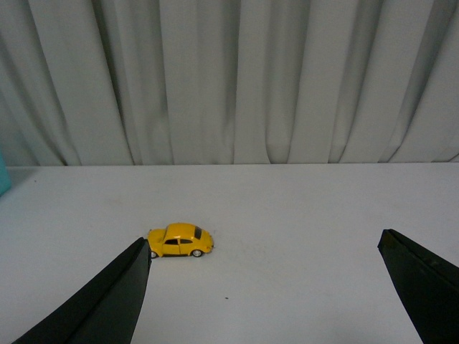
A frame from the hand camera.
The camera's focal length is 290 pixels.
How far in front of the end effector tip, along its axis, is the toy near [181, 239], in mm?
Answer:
229 millimetres.
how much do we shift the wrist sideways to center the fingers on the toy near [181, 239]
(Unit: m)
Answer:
0.078 metres left.
